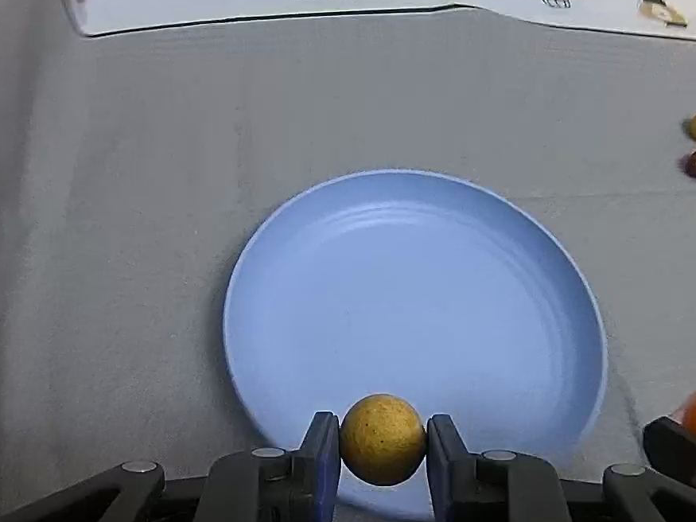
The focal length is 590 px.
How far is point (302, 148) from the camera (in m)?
0.380
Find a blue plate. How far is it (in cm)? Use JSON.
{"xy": [412, 304], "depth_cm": 32.2}
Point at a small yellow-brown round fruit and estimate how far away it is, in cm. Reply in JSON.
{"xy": [384, 441], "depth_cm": 13.0}
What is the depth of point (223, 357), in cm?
29.2
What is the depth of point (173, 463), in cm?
26.1
